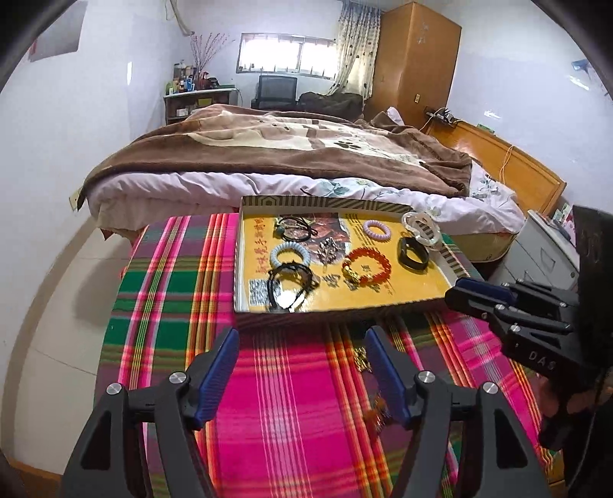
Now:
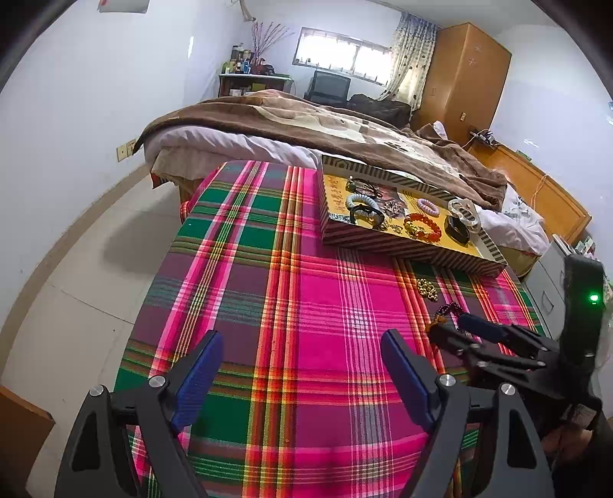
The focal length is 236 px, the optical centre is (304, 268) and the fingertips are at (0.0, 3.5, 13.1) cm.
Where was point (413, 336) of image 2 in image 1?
[344, 428]
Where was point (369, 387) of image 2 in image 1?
[292, 487]
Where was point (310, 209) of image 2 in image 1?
[229, 279]
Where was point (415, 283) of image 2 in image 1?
[352, 356]
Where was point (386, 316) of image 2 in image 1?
[312, 411]
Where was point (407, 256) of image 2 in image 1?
[343, 319]
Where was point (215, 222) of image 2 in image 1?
[133, 321]
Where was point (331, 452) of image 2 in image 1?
out of view
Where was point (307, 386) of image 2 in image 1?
[232, 491]
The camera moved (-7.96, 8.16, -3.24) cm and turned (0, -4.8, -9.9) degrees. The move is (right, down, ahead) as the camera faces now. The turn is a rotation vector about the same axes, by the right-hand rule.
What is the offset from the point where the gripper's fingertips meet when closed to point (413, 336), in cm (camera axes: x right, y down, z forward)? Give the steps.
Same point in image 1: (344, 428)
Lens distortion: too large to triangulate
Depth by eye: about 20.3 cm
Right of the camera: about 10.5 cm
Down from the camera: about 6.6 cm
Offset = (right, down, depth) - fingertips = (10.5, 6.6, 20.3) - (0.0, 3.5, 13.1) = (10.5, 3.1, 7.2) cm
Would the fingertips close on that exact spot? no
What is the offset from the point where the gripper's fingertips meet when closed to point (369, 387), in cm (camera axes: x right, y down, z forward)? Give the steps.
Same point in image 1: (292, 487)
Lens distortion: too large to triangulate
Depth by eye: about 16.1 cm
Right of the camera: about 5.1 cm
Down from the camera: about 9.2 cm
Offset = (right, down, depth) - fingertips = (5.1, 9.2, 16.1) - (0.0, 3.5, 13.1) = (5.1, 5.7, 3.0) cm
Would the fingertips close on that exact spot? no
